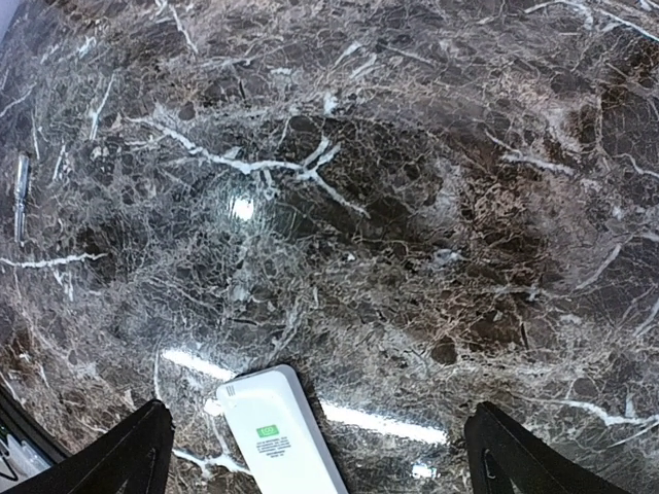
depth of pixel <344, 249>:
21.0 cm.
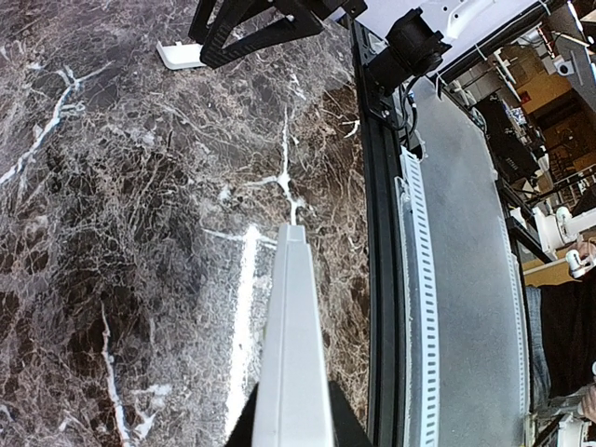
depth of pixel <367, 251>:
33.9 cm.
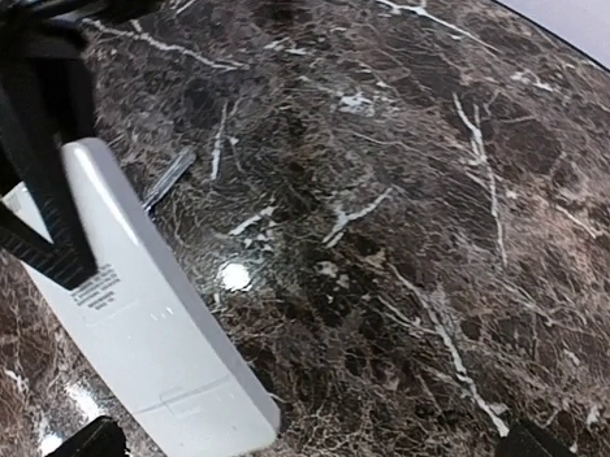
depth of pixel <145, 65>:
44.0 cm.
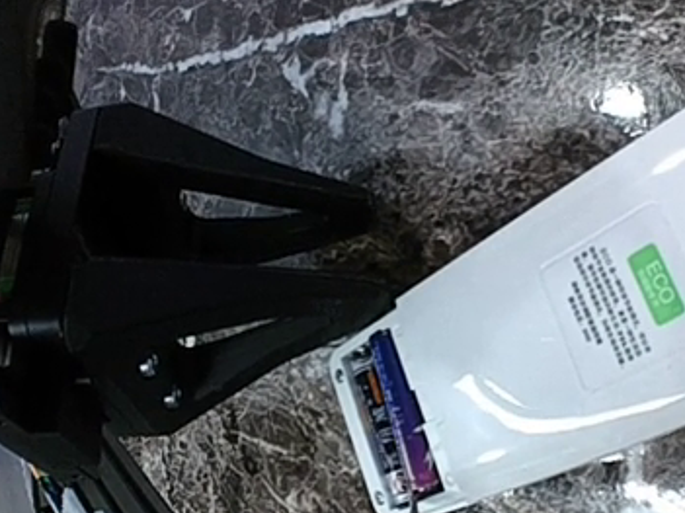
depth of pixel <131, 496>:
32.7 cm.
